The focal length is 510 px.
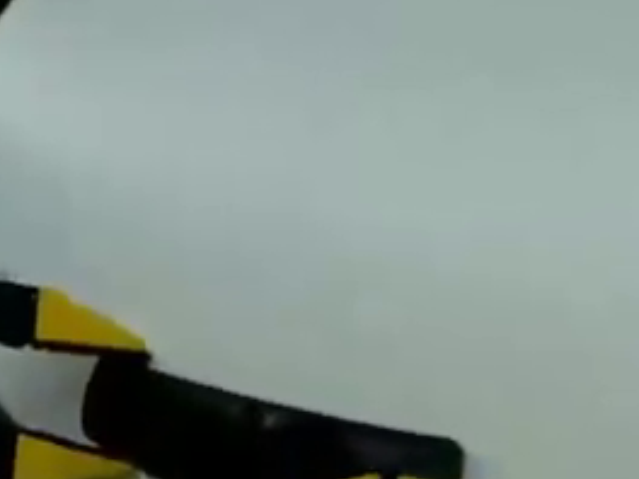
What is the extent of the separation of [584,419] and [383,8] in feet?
0.64

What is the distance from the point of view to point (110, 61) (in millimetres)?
340

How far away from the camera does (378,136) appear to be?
0.19 m

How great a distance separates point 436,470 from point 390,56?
164mm

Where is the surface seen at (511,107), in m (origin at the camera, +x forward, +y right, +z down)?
(0.171, 0.069, -0.048)

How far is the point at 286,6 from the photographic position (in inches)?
10.26

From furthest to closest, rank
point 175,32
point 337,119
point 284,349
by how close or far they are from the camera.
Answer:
point 175,32
point 337,119
point 284,349

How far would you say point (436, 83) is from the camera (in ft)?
0.63

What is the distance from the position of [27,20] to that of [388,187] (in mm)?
603

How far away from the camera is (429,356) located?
15.2 centimetres

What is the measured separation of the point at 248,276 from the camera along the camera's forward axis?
0.648ft

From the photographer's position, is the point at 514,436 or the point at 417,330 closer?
the point at 514,436

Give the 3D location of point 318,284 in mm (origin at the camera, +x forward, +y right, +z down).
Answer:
(181, -1, 16)

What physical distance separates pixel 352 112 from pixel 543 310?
0.11 metres

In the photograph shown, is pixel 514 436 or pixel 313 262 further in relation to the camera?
pixel 313 262

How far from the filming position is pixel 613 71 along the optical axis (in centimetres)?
15.6

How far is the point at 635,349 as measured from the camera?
0.401ft

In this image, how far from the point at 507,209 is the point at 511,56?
67 millimetres

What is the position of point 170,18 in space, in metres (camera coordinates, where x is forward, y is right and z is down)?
(0.322, -0.107, -0.152)

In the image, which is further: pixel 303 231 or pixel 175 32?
pixel 175 32

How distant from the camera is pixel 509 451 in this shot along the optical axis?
129 mm

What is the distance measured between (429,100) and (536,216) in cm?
6.6

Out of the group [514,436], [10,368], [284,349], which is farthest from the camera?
[10,368]
